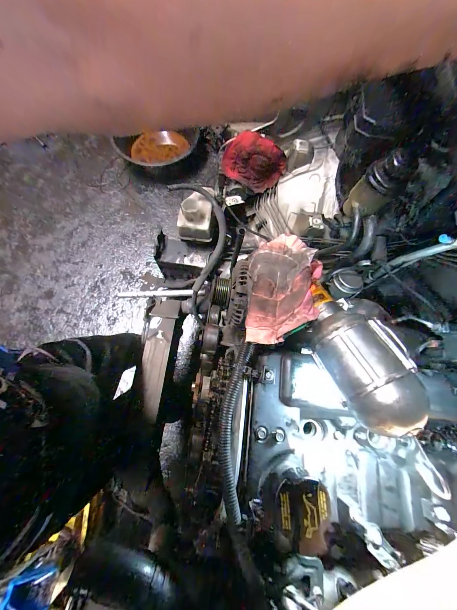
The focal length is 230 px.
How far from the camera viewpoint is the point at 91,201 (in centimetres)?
163.4

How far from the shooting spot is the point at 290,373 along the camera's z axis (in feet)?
1.041

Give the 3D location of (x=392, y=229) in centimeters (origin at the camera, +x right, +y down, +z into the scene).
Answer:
(39.8, -18.3, 55.6)

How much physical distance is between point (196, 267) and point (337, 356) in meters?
0.672

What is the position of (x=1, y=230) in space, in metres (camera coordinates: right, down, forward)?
(-1.507, -0.498, 1.559)

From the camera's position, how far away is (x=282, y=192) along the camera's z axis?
77.5 cm

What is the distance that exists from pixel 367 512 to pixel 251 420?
0.622 ft

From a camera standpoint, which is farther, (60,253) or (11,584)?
(60,253)

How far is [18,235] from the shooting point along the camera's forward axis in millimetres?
1552

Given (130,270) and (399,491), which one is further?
(130,270)

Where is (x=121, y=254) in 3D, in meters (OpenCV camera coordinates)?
(-0.689, -0.326, 1.510)

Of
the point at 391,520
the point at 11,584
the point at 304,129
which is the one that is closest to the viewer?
the point at 391,520

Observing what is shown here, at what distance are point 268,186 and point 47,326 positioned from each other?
145.3 cm

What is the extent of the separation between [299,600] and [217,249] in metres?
0.785

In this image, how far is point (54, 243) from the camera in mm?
1549

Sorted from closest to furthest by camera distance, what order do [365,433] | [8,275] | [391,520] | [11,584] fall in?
[391,520] → [365,433] → [11,584] → [8,275]

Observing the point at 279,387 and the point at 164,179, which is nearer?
the point at 279,387

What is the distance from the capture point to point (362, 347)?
258 millimetres

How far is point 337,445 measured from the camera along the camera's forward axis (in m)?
0.342

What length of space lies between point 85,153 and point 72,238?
66.9cm

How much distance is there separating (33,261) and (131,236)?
0.642m

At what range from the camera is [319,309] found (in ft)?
1.012

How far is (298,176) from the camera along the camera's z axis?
28.91 inches
